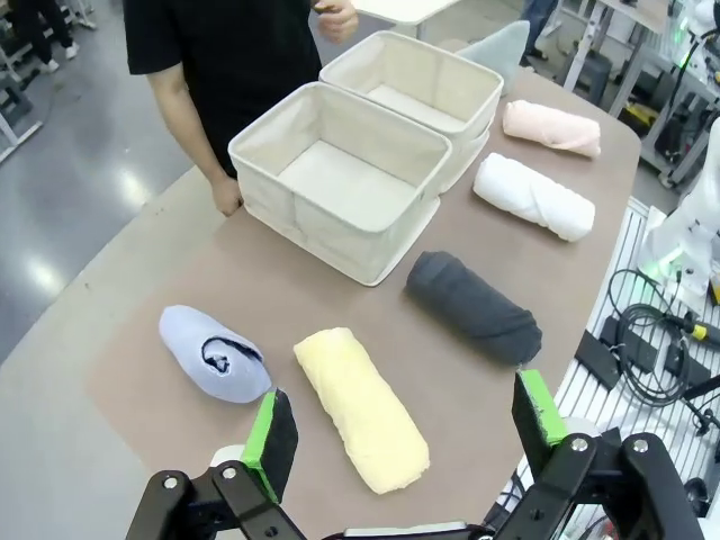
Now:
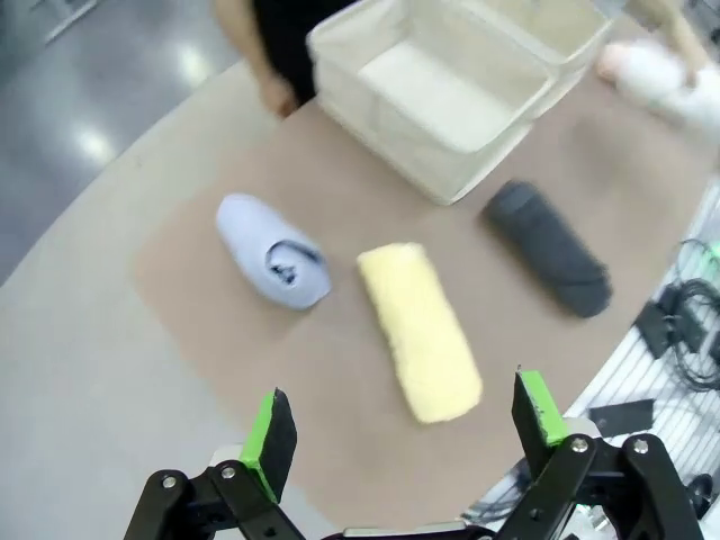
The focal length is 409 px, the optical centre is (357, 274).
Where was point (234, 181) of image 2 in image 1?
[173, 293]
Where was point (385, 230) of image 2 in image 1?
[316, 320]
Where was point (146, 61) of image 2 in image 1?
[88, 187]
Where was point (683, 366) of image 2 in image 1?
[641, 388]
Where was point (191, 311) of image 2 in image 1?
[146, 416]
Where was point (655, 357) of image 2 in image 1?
[609, 388]
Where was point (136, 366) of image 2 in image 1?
[107, 489]
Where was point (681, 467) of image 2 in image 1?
hidden
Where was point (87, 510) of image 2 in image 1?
out of view
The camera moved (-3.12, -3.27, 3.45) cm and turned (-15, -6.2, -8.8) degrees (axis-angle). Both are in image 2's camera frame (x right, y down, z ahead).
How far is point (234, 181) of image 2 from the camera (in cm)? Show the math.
In image 1: (173, 293)
Lens distortion: too large to triangulate
Depth ≈ 58.2 cm
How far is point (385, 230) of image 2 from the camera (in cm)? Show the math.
In image 1: (316, 320)
Lens distortion: small
Corrected for the turn = (316, 320) rotated by (15, 6.2, 8.8) degrees = (362, 209)
Disparity in x = 362 − 385 = -23 px
Pixels from centre = 362 − 357 = 5 px
Depth = (focal length × move right − pixels from centre × move ahead) ÷ disparity = (409 × (-3.12) − 5 × 3.45) ÷ (-23) = (-1276.08 − 17.25) ÷ (-23) = -1293.33 ÷ (-23) = 56.2 cm
